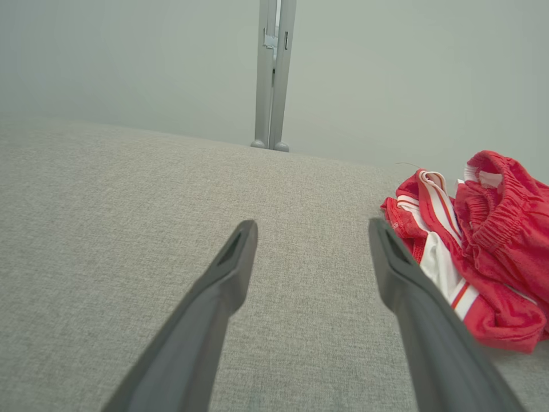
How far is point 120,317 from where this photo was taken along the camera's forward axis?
7.41 inches

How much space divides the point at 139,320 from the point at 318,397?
0.400 ft

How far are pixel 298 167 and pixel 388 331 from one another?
24.1 cm

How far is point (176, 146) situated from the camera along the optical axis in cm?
40.5

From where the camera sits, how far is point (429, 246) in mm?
224

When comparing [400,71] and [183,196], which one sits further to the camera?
[400,71]

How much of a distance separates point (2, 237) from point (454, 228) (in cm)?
37.9

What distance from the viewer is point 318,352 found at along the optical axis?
0.179m

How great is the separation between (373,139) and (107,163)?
60.3cm

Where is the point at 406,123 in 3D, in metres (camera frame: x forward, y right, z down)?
(0.683, 0.335, -0.211)

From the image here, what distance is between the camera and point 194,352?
0.064 meters

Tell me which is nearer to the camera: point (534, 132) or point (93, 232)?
point (93, 232)

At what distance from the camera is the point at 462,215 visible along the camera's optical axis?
9.57 inches

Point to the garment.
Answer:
[514,264]

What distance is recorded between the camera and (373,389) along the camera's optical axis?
0.164 m

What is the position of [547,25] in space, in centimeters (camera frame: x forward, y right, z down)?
(52.8, 59.5, -39.7)

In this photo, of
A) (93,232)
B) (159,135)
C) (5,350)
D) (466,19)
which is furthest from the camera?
(466,19)

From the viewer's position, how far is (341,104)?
2.217 ft
